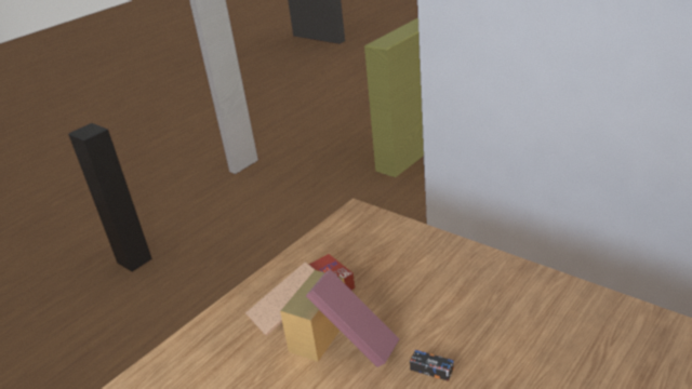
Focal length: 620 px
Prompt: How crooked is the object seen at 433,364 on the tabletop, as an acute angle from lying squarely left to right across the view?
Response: 26 deg

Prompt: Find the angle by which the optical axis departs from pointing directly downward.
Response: 58 deg

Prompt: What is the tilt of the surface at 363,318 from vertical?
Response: 46 deg

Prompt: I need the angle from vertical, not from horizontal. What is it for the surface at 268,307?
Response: 73 deg

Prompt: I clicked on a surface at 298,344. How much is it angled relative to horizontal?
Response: 90 deg

